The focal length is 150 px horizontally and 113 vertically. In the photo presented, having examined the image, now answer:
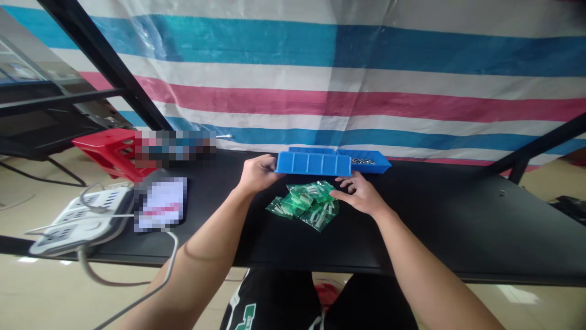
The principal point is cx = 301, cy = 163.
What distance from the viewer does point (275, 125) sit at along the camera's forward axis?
0.42 meters

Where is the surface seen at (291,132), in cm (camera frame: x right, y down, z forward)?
(-3.2, -12.6, 45.6)

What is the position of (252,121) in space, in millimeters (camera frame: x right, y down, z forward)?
(-137, -156, 414)

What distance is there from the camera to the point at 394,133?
472 millimetres

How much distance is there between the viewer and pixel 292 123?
0.42 meters

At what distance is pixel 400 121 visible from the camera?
1.424 ft

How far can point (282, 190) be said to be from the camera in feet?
1.42

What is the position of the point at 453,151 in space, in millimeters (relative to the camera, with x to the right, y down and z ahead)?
(551, -57, 530)

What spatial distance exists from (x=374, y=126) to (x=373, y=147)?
12.8cm

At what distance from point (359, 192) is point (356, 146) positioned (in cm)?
30.7

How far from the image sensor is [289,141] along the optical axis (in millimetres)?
484

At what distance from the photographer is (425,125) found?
0.43 meters

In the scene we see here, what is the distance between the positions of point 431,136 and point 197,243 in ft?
2.23

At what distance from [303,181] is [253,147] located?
0.23m

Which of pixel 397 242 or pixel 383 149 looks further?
pixel 383 149

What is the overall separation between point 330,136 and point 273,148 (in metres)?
0.19

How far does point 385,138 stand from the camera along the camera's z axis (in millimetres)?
493

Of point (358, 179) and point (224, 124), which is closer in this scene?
point (358, 179)

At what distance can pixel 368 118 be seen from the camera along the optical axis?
0.43 meters

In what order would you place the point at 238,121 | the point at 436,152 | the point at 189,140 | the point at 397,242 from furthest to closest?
the point at 436,152
the point at 189,140
the point at 238,121
the point at 397,242

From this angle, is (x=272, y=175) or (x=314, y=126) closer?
(x=272, y=175)

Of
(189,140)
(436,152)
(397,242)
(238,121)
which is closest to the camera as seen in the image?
(397,242)

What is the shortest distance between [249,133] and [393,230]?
18.12 inches
